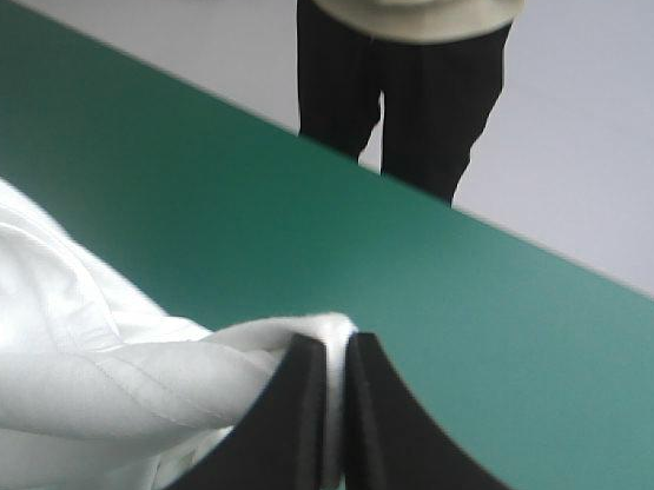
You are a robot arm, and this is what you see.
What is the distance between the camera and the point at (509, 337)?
0.63m
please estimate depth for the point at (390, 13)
0.81m
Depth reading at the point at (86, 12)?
1.96m
